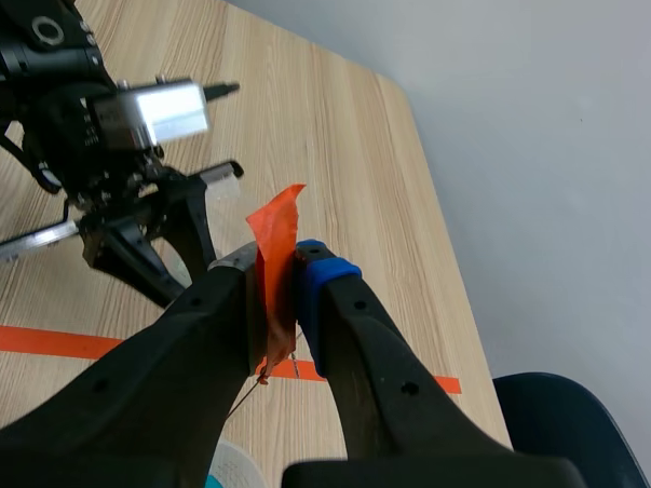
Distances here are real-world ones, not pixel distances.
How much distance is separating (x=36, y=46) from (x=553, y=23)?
32.00 inches

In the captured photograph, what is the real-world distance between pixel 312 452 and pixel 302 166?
0.382 m

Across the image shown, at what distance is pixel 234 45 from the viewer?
0.703 m

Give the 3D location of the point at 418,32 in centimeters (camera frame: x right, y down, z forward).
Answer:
(18.8, -42.7, 84.9)

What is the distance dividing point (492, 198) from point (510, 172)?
74 mm

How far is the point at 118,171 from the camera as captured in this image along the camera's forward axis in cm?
24.8

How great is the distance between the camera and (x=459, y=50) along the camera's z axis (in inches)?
32.87

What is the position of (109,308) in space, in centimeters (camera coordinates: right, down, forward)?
(-19.4, 5.8, 37.8)

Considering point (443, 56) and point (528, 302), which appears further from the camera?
point (528, 302)

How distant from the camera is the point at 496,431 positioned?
20.43 inches

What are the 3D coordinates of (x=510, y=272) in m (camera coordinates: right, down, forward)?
(0.463, 0.072, 1.051)

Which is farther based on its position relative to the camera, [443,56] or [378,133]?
[443,56]

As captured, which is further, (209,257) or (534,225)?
(534,225)

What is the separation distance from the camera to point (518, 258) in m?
1.020

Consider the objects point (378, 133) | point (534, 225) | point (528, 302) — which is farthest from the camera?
point (528, 302)

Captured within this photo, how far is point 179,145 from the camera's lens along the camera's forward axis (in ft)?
1.724

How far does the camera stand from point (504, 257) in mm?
1036

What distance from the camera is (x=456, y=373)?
0.541m

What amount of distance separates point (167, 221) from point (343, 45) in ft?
2.564

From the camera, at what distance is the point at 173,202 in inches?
10.13

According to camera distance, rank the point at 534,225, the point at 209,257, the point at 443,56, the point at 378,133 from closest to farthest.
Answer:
1. the point at 209,257
2. the point at 378,133
3. the point at 443,56
4. the point at 534,225

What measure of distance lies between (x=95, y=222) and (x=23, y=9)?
127 mm

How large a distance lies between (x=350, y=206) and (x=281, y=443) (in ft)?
1.126
